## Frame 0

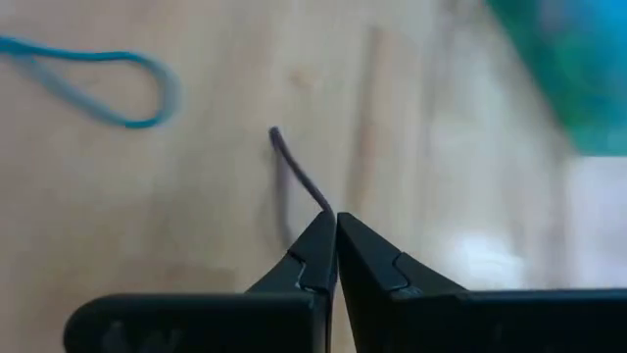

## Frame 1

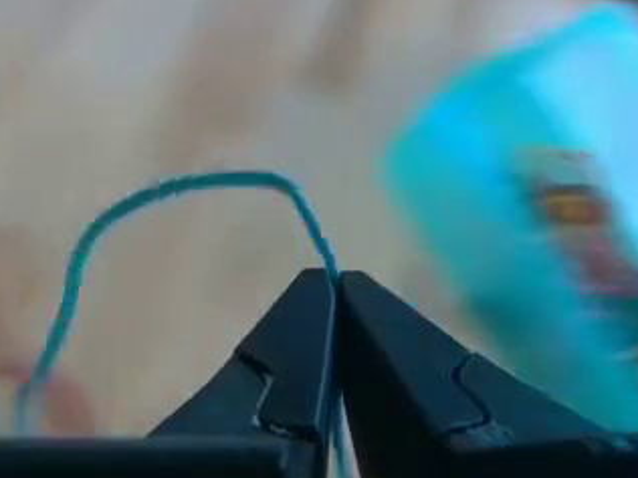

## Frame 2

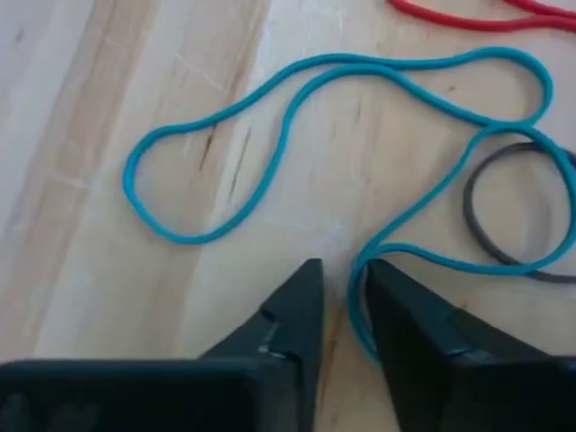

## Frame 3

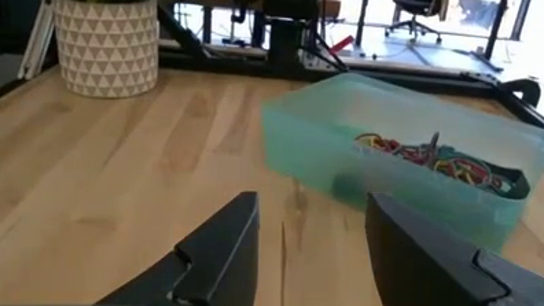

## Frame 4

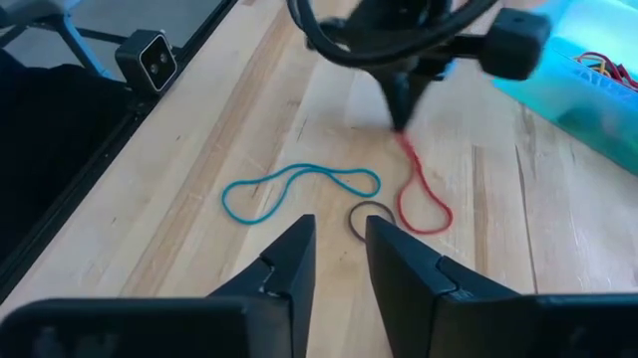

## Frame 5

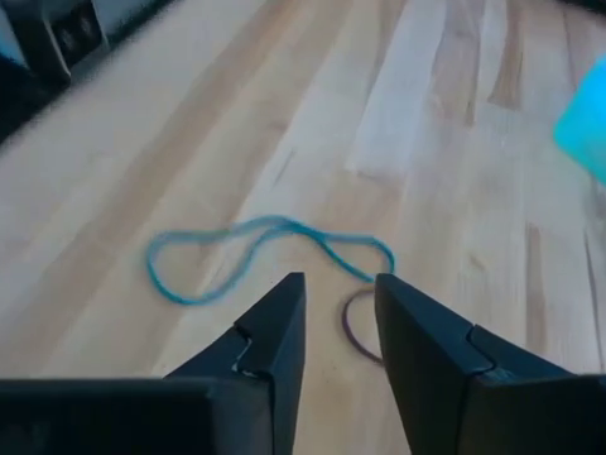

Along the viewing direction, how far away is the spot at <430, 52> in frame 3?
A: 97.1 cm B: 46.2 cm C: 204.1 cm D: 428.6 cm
D
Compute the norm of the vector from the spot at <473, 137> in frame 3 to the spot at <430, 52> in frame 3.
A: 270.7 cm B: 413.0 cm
B
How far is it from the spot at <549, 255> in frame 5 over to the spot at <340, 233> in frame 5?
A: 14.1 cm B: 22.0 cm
A
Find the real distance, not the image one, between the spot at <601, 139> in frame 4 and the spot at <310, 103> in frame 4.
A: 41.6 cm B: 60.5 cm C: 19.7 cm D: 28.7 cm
D
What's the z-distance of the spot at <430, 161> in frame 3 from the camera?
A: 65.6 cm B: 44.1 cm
B
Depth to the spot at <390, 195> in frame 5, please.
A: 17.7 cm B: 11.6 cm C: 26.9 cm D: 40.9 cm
C
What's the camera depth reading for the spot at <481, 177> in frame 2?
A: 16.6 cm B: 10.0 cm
B
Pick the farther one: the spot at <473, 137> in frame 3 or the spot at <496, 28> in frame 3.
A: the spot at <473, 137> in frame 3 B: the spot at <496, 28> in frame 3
B
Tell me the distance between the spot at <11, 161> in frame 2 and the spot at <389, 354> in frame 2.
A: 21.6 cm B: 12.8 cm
B
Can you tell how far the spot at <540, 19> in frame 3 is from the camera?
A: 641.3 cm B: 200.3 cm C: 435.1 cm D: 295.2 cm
C
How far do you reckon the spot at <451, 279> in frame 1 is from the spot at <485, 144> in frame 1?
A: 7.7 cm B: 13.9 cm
A
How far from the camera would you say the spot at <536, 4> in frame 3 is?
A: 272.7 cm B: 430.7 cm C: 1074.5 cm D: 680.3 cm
B
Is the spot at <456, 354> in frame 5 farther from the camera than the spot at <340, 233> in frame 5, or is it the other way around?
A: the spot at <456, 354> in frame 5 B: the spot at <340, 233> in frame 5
B
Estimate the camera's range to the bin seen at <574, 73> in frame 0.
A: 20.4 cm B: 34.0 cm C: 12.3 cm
A
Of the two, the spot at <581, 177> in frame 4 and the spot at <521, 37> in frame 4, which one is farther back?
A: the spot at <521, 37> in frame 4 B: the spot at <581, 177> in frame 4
B
